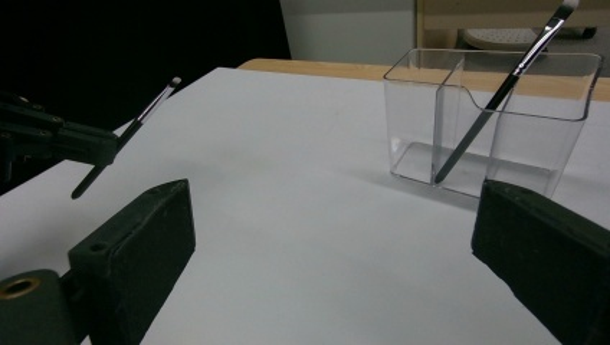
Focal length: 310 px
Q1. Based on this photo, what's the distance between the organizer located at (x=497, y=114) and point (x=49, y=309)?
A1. 9.3 in.

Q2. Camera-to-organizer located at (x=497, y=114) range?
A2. 8.0 in.

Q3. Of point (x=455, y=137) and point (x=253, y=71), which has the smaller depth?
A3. Point (x=455, y=137).

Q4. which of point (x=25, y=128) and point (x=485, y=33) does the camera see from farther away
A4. Point (x=485, y=33).

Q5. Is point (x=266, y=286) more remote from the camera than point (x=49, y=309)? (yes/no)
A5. Yes.

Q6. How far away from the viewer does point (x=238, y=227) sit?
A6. 11.6 in.

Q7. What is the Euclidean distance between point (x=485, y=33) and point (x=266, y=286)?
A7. 76.0 in.

